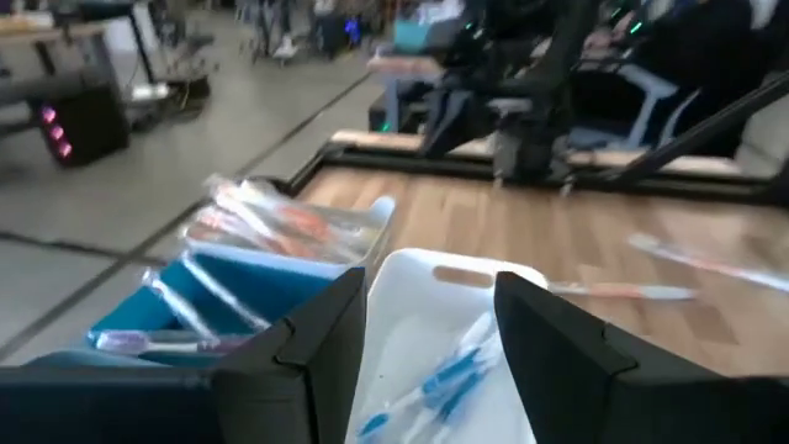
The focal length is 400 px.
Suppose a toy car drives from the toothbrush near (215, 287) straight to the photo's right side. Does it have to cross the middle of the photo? Yes
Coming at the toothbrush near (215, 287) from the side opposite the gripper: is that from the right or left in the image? Left
